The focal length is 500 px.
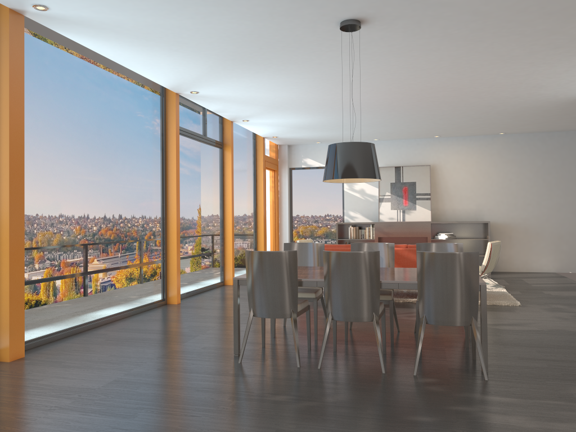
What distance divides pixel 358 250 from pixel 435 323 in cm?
169

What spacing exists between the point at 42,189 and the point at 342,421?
380 cm

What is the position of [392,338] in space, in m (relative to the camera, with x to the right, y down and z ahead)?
(1.03, 1.24, 4.89)

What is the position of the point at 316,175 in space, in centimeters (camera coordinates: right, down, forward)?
(72, -91, 1267)

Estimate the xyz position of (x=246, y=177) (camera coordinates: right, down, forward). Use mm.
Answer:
(-907, -750, 10945)

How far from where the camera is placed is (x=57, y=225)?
5.27m

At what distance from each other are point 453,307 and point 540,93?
5330 mm

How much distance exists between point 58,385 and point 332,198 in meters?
9.38

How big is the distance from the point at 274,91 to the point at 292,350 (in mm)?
4161

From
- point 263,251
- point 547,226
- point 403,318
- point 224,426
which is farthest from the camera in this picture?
point 547,226

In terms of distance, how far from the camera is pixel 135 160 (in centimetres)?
672

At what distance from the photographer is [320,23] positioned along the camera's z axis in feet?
16.0

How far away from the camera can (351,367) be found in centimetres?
413

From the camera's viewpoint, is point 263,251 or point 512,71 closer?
point 263,251

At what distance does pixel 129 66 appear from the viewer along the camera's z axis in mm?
6146

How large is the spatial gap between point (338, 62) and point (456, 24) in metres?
1.56

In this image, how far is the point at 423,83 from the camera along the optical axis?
7.08 metres

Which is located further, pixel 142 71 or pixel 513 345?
pixel 142 71

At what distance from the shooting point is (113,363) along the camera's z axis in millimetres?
4313

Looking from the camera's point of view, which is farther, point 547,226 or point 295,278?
point 547,226

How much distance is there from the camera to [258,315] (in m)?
4.34

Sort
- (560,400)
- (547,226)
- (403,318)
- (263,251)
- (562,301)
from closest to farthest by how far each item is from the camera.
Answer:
(560,400) < (263,251) < (403,318) < (562,301) < (547,226)

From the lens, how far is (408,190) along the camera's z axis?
11763 mm
